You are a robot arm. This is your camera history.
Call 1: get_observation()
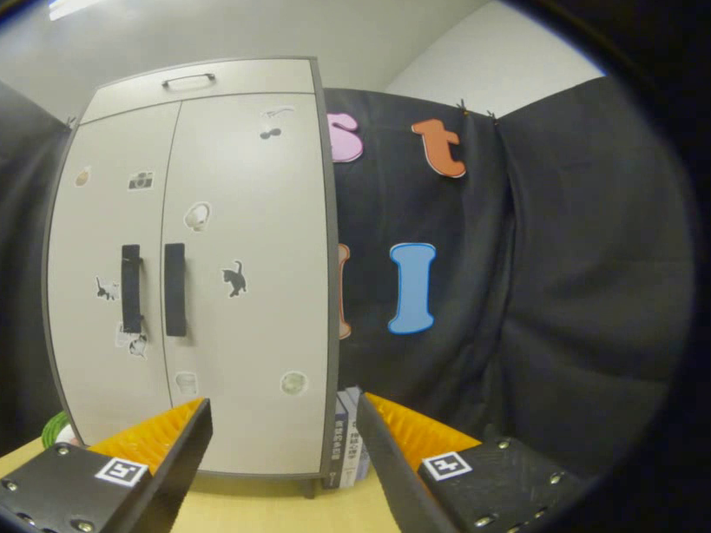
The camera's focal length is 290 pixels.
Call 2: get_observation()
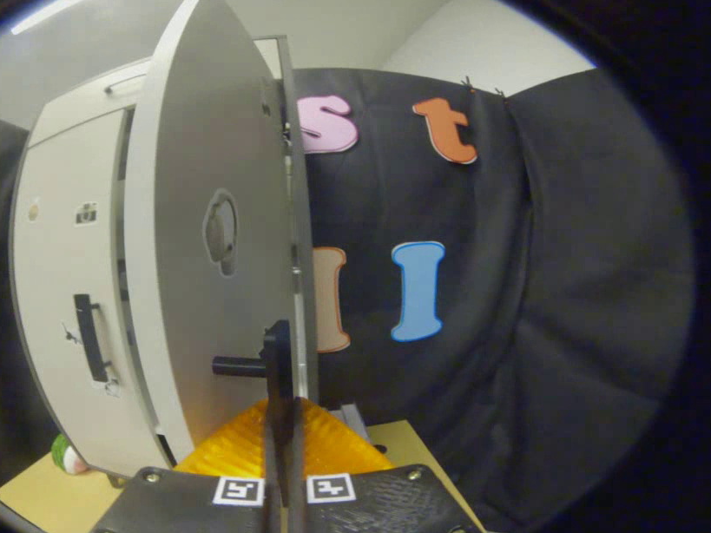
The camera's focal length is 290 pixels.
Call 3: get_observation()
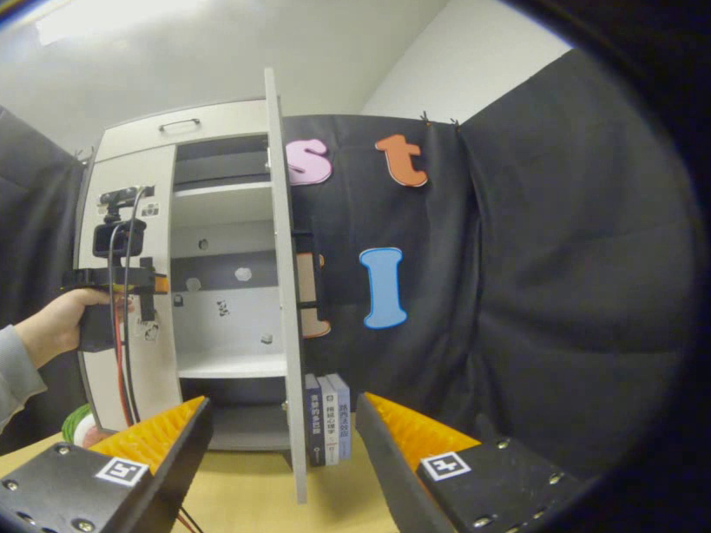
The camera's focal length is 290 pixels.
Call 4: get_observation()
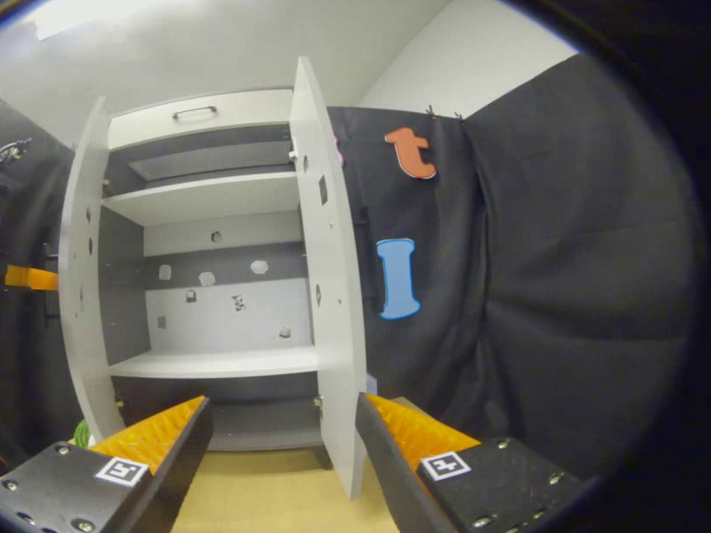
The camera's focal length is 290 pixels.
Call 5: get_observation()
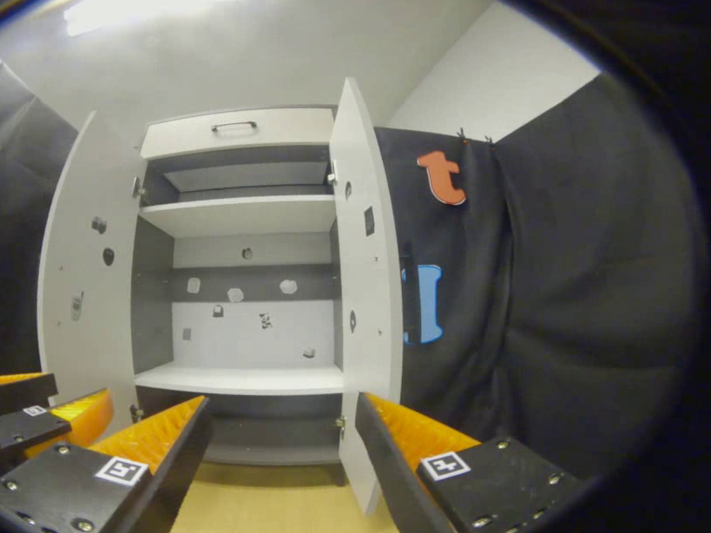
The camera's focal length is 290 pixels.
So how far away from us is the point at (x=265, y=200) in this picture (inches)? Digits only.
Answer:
22.0
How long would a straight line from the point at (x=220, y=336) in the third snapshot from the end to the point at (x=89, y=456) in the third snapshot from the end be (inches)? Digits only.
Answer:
32.4
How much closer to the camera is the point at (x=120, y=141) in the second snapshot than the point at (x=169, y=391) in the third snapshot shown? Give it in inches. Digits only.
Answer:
12.3
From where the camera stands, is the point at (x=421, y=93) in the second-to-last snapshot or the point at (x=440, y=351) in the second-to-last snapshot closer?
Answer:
point at (x=440, y=351) in the second-to-last snapshot
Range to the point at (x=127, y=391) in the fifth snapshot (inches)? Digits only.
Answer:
15.0
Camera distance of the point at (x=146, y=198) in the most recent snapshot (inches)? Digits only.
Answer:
20.8
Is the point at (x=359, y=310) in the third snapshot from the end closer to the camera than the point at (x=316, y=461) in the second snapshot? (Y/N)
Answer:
N
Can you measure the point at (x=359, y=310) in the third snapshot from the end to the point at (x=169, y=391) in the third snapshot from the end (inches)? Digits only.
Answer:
26.8
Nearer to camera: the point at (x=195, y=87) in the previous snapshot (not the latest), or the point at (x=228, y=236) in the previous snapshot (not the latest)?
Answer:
point at (x=228, y=236) in the previous snapshot (not the latest)
